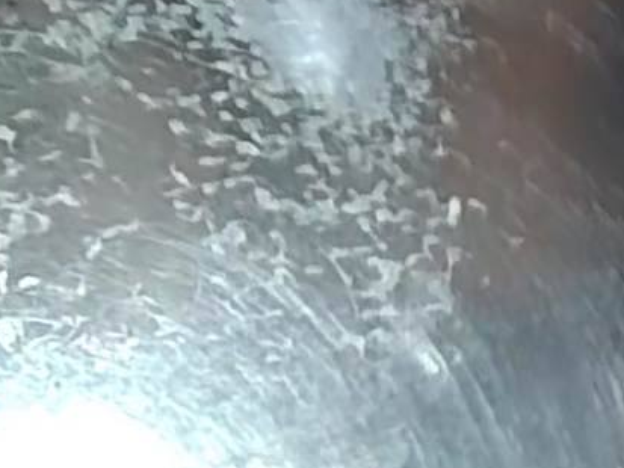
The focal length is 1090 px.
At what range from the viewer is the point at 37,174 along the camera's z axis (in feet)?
0.842

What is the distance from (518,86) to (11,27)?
12.8 centimetres

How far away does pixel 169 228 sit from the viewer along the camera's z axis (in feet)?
0.817

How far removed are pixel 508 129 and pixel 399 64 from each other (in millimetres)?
32

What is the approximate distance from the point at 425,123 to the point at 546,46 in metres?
0.041

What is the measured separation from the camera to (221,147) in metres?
0.257

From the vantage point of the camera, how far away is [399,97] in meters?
0.261

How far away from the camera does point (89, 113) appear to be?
0.264 metres

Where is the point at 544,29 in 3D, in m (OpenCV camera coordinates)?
(0.059, -0.052, 0.272)

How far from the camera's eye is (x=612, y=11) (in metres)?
0.275

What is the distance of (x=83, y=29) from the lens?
0.278 m

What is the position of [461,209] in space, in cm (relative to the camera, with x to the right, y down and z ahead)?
(3.4, -0.5, 24.4)

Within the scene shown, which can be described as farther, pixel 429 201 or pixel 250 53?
pixel 250 53

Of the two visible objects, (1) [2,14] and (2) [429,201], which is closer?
(2) [429,201]

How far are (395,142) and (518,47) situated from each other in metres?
0.044

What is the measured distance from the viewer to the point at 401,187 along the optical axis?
0.247 metres

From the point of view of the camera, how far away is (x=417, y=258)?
23.8 centimetres

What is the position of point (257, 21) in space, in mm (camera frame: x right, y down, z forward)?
(-14, -53, 275)

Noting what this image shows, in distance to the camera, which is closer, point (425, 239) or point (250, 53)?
point (425, 239)

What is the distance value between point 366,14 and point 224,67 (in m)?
0.039

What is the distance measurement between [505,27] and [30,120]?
0.118m
